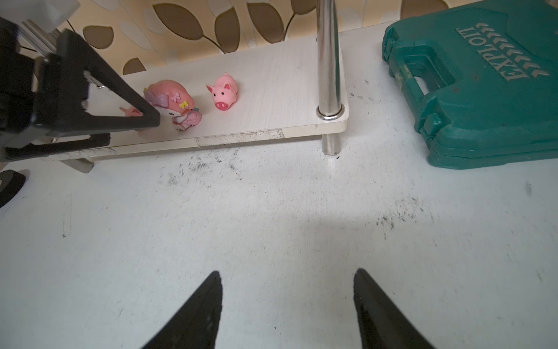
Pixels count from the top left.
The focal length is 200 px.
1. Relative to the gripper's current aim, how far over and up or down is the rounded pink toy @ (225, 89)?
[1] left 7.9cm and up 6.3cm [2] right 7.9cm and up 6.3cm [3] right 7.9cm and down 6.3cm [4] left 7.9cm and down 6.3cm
[1] left 7.9cm and up 6.3cm
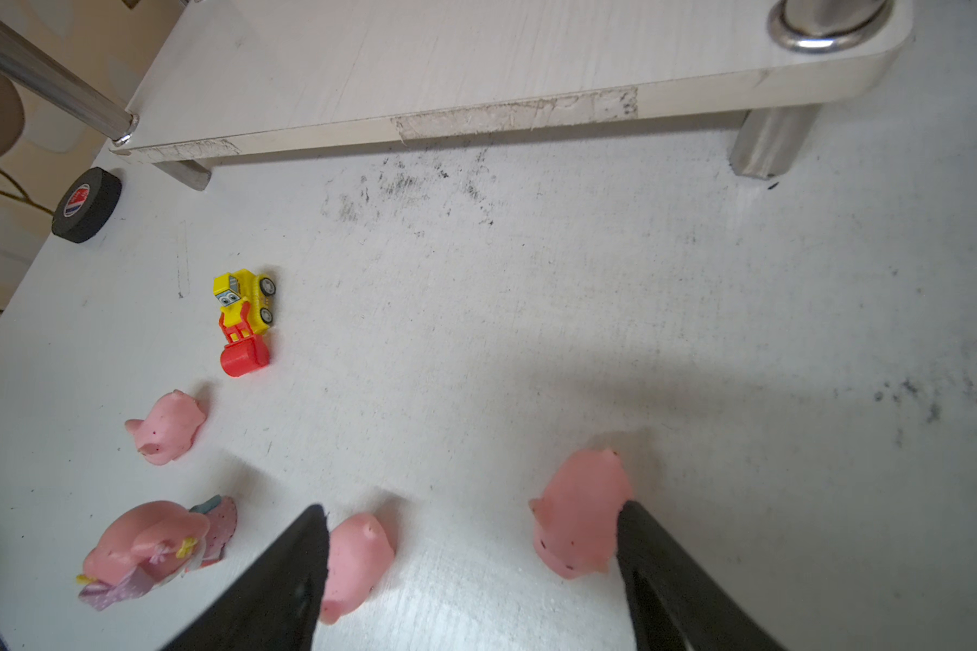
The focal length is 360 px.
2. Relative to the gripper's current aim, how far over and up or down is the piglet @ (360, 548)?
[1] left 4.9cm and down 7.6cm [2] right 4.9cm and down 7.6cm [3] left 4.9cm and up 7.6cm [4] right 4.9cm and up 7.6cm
[1] left 4.9cm and down 7.6cm
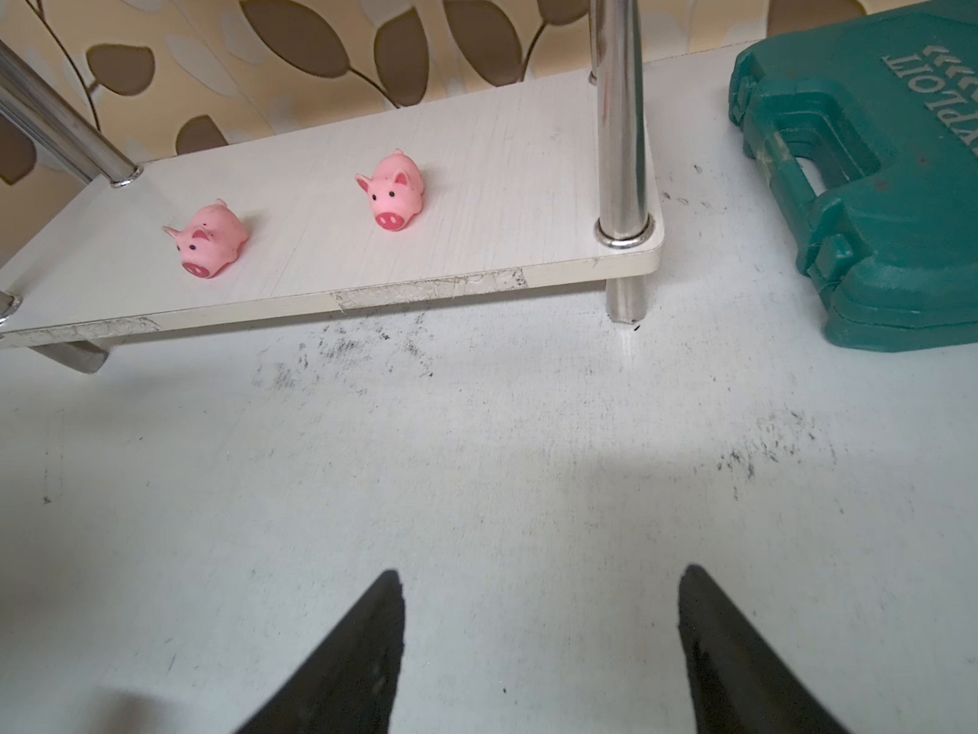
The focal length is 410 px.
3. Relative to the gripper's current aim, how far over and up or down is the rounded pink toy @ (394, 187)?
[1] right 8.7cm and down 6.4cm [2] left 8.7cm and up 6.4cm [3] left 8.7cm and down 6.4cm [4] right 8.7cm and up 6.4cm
[2] left 8.7cm and up 6.4cm
